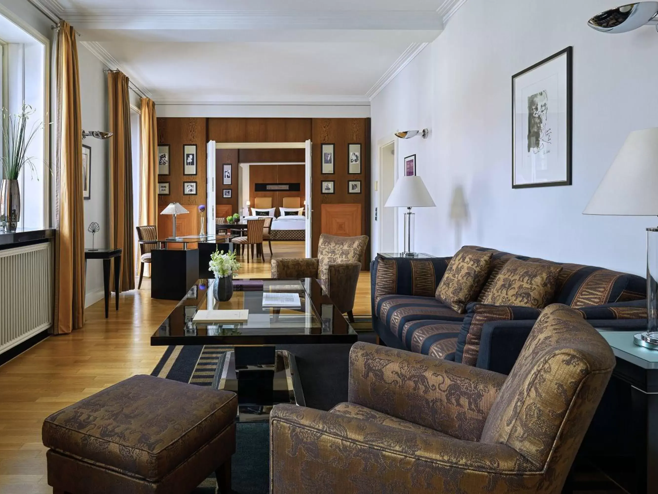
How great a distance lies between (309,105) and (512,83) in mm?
5822

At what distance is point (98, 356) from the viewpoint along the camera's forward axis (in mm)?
3960

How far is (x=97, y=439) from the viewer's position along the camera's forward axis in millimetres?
1687

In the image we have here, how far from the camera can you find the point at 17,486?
210 cm

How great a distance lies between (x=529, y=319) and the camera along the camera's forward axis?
2.03m

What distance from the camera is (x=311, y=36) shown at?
17.7 feet

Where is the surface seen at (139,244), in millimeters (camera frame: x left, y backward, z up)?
(2700, -7806, 33)

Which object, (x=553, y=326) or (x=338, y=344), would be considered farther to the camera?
(x=338, y=344)

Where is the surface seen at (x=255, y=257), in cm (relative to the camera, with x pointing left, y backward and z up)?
(156, -1169, -21)

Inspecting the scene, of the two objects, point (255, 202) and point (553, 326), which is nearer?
point (553, 326)

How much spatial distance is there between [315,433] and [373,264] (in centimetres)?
315

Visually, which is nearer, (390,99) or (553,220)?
(553,220)

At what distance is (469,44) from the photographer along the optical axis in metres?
4.67

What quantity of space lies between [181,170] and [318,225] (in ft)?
8.18

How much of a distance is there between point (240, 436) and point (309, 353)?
1.50m

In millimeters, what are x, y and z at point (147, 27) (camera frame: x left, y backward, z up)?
(1672, -5071, 2020)

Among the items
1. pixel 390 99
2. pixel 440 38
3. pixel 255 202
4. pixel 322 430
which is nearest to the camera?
pixel 322 430

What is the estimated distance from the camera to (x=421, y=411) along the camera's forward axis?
5.82 feet

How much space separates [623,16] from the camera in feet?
7.82

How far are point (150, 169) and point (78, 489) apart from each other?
287 inches

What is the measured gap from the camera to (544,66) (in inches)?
135

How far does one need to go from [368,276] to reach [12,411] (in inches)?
242

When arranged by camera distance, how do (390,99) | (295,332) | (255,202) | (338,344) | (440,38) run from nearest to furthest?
(295,332)
(338,344)
(440,38)
(390,99)
(255,202)
